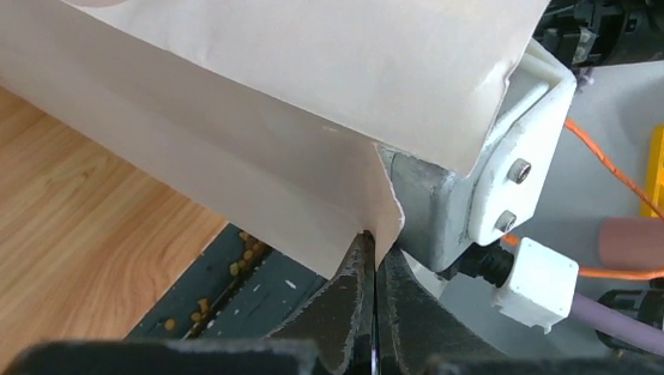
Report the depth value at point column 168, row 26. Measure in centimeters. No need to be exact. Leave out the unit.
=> 12
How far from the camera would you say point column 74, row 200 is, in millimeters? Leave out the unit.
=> 302
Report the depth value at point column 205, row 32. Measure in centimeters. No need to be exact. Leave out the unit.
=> 12
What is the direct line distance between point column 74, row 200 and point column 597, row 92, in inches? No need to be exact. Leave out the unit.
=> 21
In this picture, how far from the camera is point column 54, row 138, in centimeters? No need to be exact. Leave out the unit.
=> 30
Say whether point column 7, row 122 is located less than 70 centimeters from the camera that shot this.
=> Yes.
